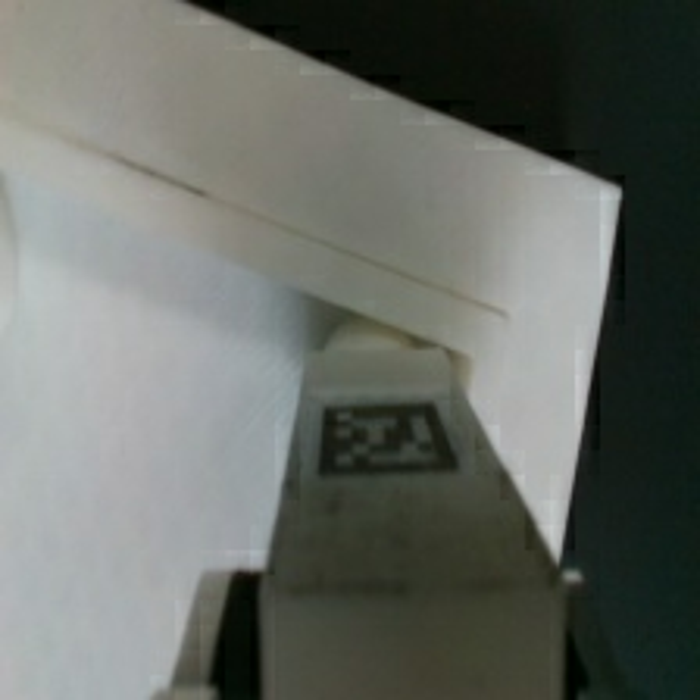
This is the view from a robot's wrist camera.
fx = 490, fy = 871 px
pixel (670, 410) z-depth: 0.140 m
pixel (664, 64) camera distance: 0.129 m
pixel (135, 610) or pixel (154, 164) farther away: pixel (135, 610)
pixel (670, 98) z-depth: 0.130 m
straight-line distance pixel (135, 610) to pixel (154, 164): 0.079 m
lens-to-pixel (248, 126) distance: 0.104 m
